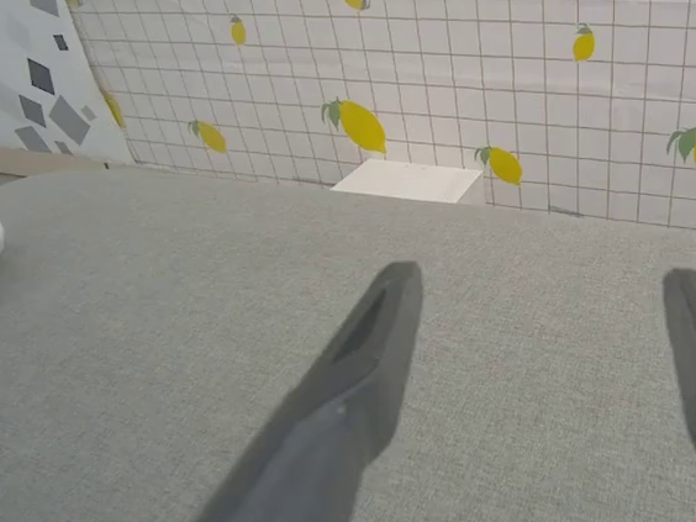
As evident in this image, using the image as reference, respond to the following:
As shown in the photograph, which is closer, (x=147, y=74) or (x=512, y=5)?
(x=512, y=5)

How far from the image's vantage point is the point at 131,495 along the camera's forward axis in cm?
26.5

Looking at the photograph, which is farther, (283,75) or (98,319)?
(283,75)

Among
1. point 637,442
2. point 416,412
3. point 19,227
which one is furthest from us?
point 19,227

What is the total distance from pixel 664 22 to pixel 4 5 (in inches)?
46.50

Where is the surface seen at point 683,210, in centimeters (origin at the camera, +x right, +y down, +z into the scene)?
(46.2, -6.8, 76.5)

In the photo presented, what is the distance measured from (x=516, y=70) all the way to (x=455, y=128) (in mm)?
139

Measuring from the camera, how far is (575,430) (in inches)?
9.27

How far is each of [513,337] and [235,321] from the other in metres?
0.149

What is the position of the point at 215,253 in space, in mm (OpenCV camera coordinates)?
(-80, -5, 422)

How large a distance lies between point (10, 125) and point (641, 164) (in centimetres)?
131.5

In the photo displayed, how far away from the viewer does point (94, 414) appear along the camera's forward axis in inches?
12.25

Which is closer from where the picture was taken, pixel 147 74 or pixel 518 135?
pixel 518 135

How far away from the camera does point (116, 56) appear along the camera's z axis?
3.943ft

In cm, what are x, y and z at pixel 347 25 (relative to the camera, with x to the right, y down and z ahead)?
(-0.1, -34.6, 90.7)

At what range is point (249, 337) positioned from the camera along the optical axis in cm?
33.4

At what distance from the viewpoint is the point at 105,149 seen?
1362 mm

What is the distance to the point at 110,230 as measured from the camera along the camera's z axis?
19.04 inches

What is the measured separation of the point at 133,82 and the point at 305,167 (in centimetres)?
36.1

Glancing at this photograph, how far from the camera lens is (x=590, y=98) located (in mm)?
760

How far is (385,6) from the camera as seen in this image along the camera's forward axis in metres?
0.857

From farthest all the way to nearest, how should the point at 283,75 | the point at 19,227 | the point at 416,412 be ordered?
the point at 283,75 > the point at 19,227 > the point at 416,412

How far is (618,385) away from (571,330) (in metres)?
0.041
